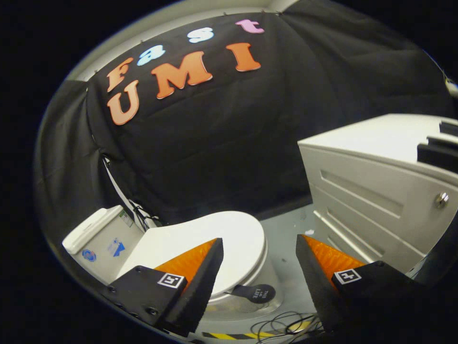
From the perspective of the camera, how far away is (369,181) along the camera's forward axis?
0.162 metres

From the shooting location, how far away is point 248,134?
968 millimetres

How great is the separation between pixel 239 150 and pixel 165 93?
0.710 metres

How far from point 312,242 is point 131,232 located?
62.6 cm

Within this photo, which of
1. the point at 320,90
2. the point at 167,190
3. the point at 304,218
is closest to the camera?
the point at 320,90

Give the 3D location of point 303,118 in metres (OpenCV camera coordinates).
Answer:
(0.472, -0.415, 0.887)

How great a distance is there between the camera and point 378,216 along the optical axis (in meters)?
0.156

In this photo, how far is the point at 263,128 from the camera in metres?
0.946

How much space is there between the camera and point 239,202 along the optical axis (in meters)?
1.178

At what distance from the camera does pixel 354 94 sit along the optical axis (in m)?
0.696

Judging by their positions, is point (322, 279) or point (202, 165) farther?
point (202, 165)

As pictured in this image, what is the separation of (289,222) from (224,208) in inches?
20.03

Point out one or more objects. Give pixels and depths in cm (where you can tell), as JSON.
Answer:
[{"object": "round metal knob", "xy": [442, 199]}, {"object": "white cabinet", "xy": [378, 191], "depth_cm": 14.6}, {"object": "yellow-black striped tape", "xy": [220, 336]}]

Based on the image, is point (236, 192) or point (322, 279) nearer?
point (322, 279)

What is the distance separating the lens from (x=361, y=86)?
0.630 meters

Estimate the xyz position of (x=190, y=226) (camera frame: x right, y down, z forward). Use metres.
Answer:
(-0.116, 0.175, 0.414)

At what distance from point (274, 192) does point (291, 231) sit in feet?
1.156

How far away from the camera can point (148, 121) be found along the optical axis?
965 mm
